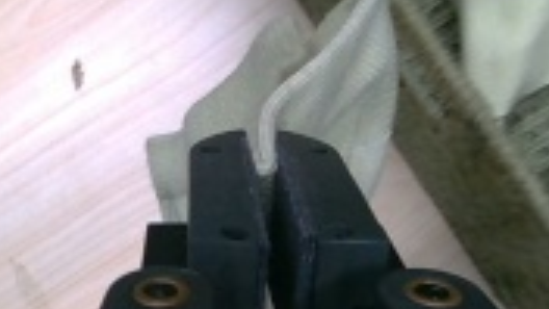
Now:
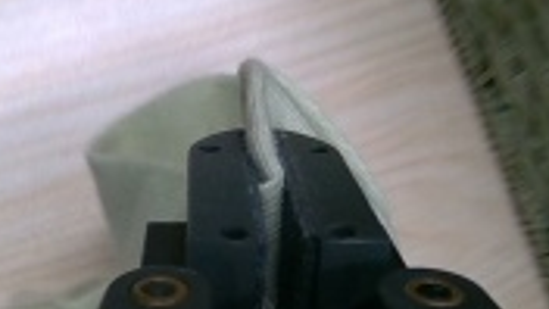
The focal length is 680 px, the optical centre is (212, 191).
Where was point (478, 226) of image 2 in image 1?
[399, 197]
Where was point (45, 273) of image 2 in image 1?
hidden
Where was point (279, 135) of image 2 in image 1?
on the gripper
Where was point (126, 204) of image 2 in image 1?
hidden
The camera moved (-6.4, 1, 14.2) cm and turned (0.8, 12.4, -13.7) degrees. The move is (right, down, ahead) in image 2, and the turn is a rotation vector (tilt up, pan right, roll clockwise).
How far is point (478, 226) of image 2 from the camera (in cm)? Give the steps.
In image 1: (399, 197)
Lens distortion: small
Corrected for the turn = (399, 197) rotated by (-0.8, -12.4, 13.7) degrees = (241, 232)
Shift in x = 241 - 478 = -237 px
Pixels from centre = 241 - 212 = 29 px
Depth = (focal length * move right - pixels from centre * move ahead) / shift = (680 * (-6.4) - 29 * 14.2) / (-237) = (-4352 - 411.8) / (-237) = -4763.8 / (-237) = 20.1 cm
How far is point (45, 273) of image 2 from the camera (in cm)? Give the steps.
In image 1: hidden, so can't triangulate
Depth ~ 18.5 cm
